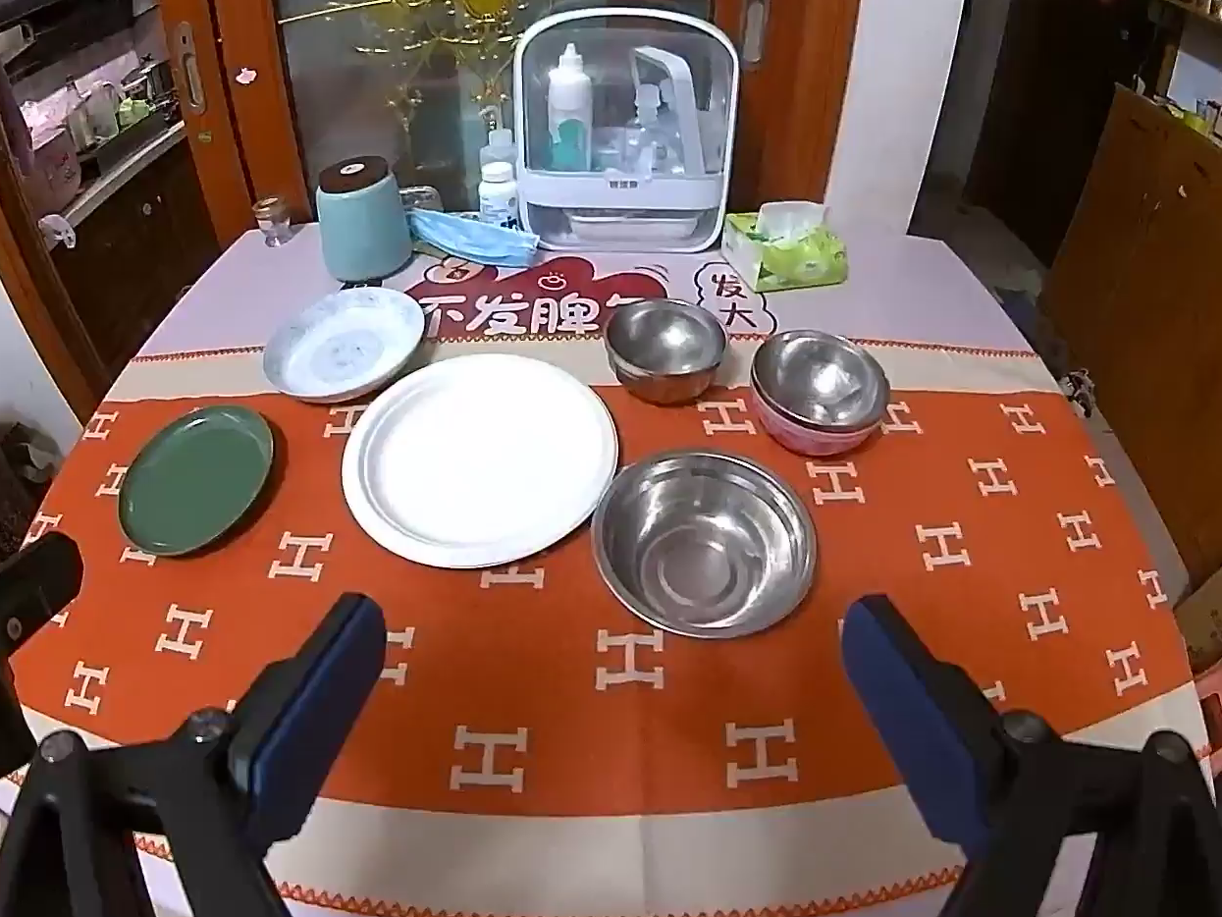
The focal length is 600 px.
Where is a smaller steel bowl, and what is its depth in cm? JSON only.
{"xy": [663, 345], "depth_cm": 55.2}
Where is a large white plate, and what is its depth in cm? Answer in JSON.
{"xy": [477, 459], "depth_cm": 48.8}
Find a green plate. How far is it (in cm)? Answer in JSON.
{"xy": [188, 487], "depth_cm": 44.8}
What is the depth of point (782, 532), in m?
0.41
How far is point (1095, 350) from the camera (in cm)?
162.7
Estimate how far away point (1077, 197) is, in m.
2.07
